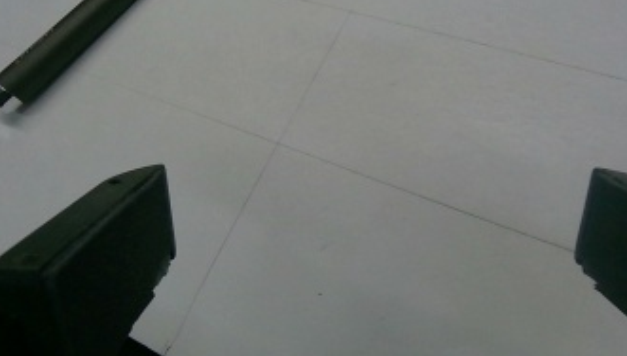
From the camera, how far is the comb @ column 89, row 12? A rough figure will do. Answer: 25 cm
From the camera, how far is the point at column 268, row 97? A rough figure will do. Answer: 22 cm
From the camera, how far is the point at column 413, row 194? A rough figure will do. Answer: 19 cm
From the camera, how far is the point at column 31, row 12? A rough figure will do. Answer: 28 cm
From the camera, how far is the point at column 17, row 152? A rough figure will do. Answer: 24 cm
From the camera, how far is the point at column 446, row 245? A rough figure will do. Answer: 18 cm
